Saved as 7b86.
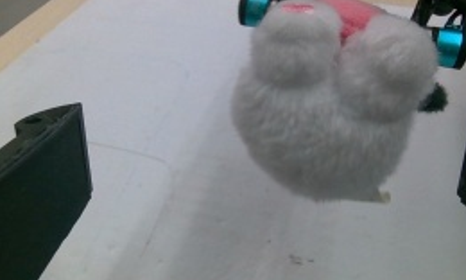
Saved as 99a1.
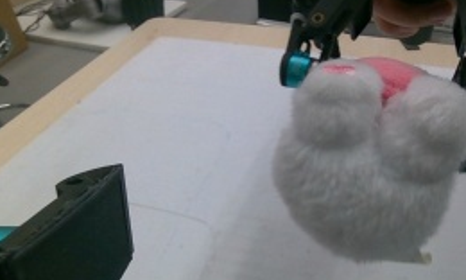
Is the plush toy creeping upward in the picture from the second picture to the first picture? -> yes
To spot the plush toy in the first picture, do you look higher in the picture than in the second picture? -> yes
